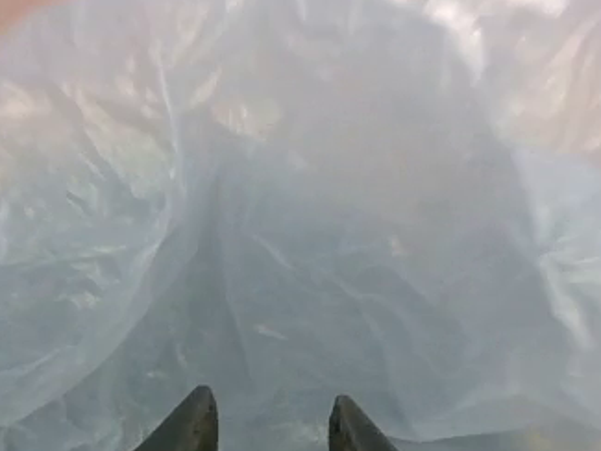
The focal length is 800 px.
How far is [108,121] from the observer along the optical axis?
16.3 centimetres

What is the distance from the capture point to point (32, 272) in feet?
0.506

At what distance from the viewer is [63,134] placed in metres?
0.160

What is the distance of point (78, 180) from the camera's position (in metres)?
0.160
